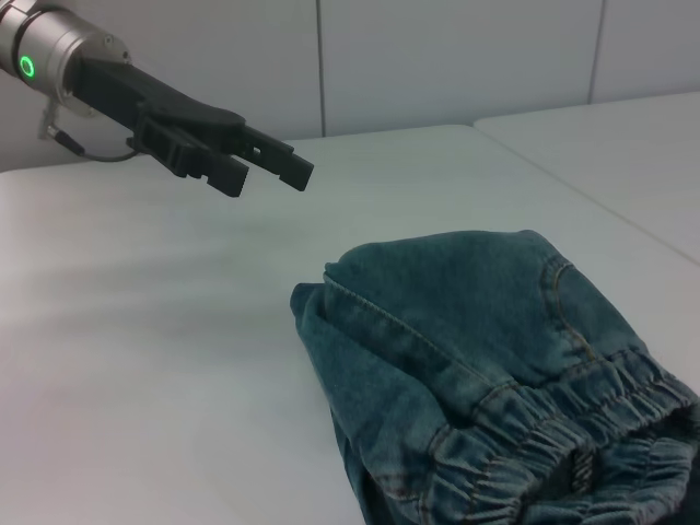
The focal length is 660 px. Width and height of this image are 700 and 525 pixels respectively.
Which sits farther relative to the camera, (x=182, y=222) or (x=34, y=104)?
(x=34, y=104)

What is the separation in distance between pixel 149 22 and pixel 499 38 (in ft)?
1.322

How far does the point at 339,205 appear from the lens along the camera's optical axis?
0.635 meters

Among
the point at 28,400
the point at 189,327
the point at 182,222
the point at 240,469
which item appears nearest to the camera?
the point at 240,469

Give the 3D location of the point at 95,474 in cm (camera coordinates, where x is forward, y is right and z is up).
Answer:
(33.8, -13.2, -10.6)

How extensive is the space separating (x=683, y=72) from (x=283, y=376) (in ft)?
2.570

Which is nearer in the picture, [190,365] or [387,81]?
[190,365]

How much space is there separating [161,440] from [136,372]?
69 mm

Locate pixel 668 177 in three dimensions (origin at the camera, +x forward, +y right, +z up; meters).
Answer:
(0.676, 0.315, 0.088)

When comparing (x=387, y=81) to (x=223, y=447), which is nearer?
(x=223, y=447)

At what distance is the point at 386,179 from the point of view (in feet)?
2.264

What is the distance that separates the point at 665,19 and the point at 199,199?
0.640 m

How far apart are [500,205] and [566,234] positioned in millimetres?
79

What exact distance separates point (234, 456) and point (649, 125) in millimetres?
689

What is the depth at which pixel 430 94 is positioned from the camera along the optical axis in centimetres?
82.4

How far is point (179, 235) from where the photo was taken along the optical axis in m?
0.581

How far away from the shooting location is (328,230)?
1.924ft

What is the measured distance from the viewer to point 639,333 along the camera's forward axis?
1.441 ft

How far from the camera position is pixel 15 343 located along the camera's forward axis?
1.450 ft

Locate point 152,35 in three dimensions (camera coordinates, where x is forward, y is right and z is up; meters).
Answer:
(0.718, -0.219, 0.246)

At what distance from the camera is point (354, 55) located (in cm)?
77.7

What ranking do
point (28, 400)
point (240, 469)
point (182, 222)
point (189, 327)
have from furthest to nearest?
point (182, 222) → point (189, 327) → point (28, 400) → point (240, 469)

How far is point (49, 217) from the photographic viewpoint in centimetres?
62.3
